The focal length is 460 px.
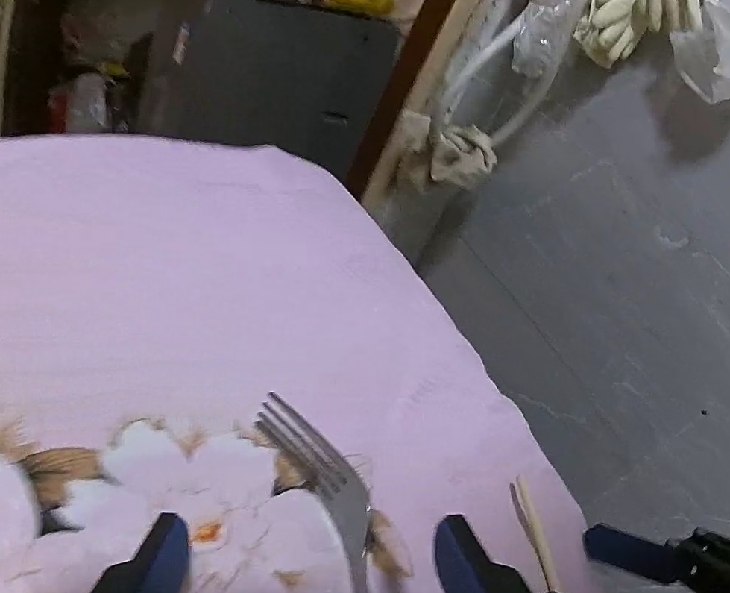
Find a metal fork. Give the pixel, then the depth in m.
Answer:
(349, 518), 0.149 m

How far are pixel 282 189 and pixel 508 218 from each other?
21.70 inches

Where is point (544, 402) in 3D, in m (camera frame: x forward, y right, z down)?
(0.707, 0.301, 0.161)

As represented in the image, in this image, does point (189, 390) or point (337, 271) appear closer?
point (189, 390)

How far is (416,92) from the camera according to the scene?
0.779m

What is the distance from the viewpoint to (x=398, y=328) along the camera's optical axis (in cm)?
26.2

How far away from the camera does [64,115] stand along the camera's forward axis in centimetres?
117.2

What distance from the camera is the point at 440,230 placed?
93.3 cm

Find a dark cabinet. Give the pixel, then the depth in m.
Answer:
(259, 69), 0.948 m

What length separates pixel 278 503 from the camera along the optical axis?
146mm

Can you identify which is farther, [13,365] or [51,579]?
[13,365]

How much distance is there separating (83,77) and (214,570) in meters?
1.684

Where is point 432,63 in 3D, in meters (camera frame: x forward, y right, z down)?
(0.744, 0.129, -0.425)

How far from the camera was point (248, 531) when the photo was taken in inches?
5.22

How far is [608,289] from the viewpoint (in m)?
0.622

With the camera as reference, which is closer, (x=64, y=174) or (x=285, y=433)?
(x=285, y=433)

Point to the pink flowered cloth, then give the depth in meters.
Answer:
(95, 271), 0.195 meters

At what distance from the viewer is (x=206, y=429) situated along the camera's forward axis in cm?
15.8

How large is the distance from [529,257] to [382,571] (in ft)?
2.262

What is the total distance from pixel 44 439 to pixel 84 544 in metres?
0.041
